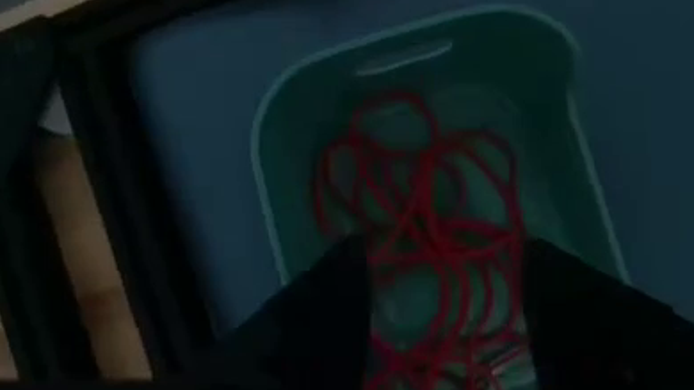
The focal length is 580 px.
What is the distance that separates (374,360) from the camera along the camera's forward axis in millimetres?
222

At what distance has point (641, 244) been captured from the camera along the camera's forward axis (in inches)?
8.09

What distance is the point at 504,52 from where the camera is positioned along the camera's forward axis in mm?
184

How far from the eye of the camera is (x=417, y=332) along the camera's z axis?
222 mm

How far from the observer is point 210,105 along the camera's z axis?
243 millimetres

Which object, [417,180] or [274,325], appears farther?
[417,180]

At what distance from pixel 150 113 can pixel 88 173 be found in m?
0.034

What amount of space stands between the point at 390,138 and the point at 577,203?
74mm

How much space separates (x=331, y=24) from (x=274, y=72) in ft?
0.100

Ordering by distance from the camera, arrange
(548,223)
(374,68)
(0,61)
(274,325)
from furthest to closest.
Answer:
(0,61) → (548,223) → (374,68) → (274,325)

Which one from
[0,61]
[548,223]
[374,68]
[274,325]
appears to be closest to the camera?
[274,325]

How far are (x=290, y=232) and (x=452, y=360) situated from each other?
0.082 m

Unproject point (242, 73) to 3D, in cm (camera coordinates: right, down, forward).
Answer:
(-4.2, -5.0, 24.0)

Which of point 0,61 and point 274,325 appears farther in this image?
point 0,61

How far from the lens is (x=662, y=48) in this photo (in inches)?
8.07

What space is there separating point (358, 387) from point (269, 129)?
105 millimetres

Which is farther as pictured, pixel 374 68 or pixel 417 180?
pixel 417 180

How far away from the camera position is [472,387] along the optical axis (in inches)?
8.57

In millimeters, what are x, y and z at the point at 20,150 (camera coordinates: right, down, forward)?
(-131, -18, 244)

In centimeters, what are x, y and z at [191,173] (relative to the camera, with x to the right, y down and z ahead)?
(-6.4, -0.9, 24.5)

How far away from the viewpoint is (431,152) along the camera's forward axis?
0.221 meters

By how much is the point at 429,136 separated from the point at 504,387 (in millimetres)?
99

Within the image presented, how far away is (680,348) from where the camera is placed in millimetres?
63
